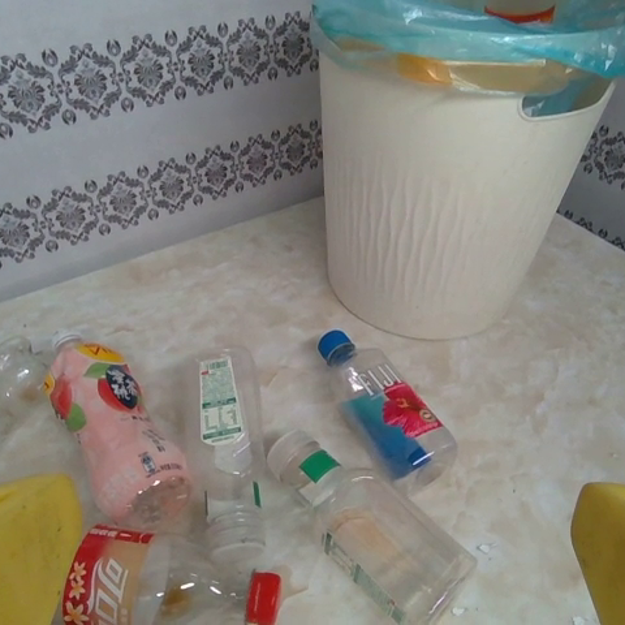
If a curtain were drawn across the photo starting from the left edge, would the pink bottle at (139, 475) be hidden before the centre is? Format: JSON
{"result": "yes"}
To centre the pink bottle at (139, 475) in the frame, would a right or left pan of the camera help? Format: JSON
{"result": "left"}
